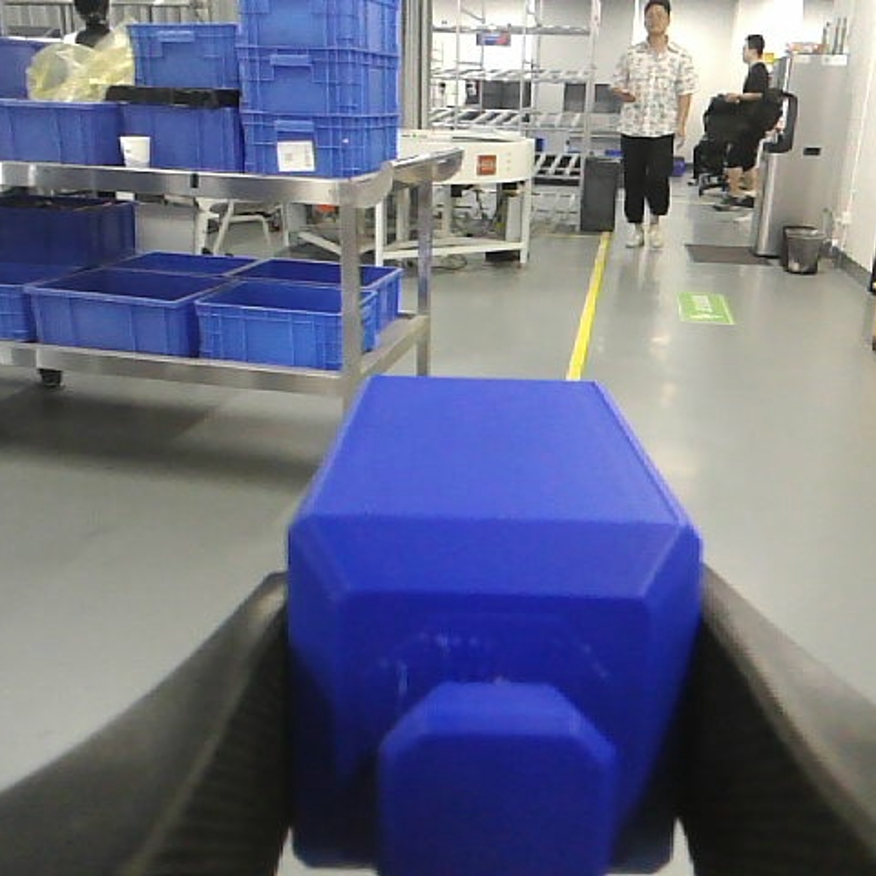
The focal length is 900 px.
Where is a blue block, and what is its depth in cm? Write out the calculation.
Location: (488, 533)
Edges: (290, 622), (697, 612)
Size in pixels = sqrt((697 - 290)^2 + (622 - 612)^2) = 407 px
Actual size: about 4.5 cm
Distance from the camera = focal length * actual size / size in pixels = 900 * 4.5 / 407 = 10.0 cm
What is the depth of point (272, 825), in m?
0.09
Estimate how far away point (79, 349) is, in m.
2.34
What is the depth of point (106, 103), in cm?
231.4
